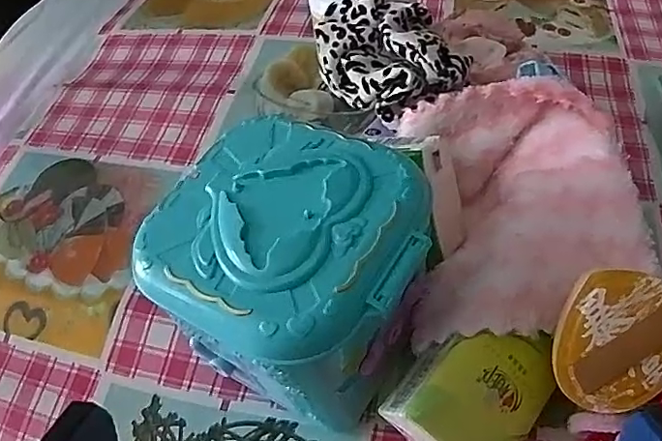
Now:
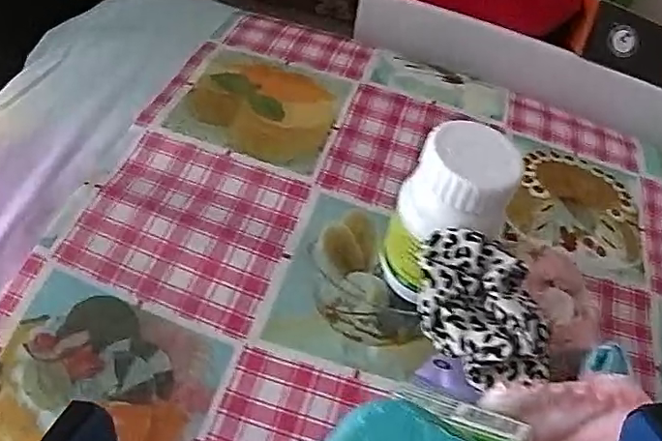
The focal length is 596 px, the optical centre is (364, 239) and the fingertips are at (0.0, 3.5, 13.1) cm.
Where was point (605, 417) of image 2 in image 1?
[538, 126]
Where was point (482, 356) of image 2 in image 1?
[387, 92]
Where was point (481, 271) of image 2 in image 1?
[376, 20]
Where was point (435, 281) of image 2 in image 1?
[328, 37]
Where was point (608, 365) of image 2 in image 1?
[532, 73]
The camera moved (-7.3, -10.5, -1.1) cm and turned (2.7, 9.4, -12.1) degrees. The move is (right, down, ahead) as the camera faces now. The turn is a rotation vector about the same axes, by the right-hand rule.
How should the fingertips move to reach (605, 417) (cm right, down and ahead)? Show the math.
In image 1: (538, 126)
Lens distortion: too large to triangulate
Estimated depth ≈ 25.1 cm
Right of the camera ≈ 11.2 cm
Down from the camera ≈ 8.3 cm
From the fingertips = (right, down, depth) − fingertips = (11.2, 8.3, 25.1) − (0.0, 3.5, 13.1) = (11.2, 4.8, 12.0) cm
Between the fingers? no
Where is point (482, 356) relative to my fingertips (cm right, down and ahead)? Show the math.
In image 1: (387, 92)
Lens distortion: small
Corrected for the turn = (387, 92) rotated by (-2.7, -9.4, 12.1) degrees = (317, 119)
Disparity in y = 119 − 356 = -237 px
Pixels from centre = 119 − 239 = -120 px
Depth = (focal length × move down − pixels from centre × move ahead) / disparity = (596 × (-10.5) − (-120) × (-1.1)) / (-237) = (-6258 − 132) / (-237) = -6390 / (-237) = 27.0 cm
Right of the camera ≈ 5.5 cm
Down from the camera ≈ 5.5 cm
From the fingertips = (right, down, depth) − fingertips = (5.5, 5.5, 27.0) − (0.0, 3.5, 13.1) = (5.5, 2.0, 13.9) cm
Between the fingers? no
